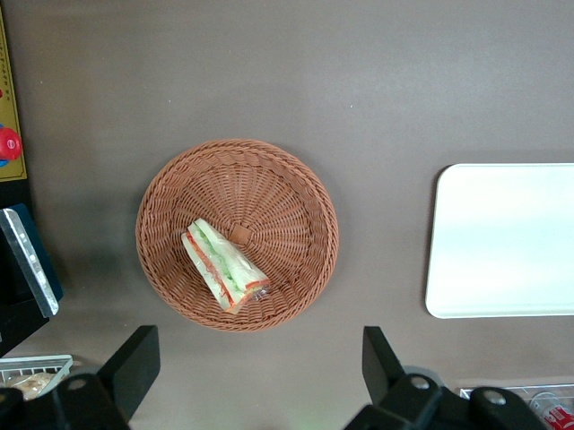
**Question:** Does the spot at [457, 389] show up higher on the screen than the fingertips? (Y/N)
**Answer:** N

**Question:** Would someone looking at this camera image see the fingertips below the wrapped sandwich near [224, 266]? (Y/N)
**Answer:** Y

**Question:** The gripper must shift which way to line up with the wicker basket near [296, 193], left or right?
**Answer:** right

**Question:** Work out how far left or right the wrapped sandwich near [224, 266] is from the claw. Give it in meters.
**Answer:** 0.075 m left

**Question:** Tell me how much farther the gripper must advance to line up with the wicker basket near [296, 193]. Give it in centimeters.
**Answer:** 38.2 cm

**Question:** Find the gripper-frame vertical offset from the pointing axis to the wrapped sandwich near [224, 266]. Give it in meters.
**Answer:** 0.064 m down

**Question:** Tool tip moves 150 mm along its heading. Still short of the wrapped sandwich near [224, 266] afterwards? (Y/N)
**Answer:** Y

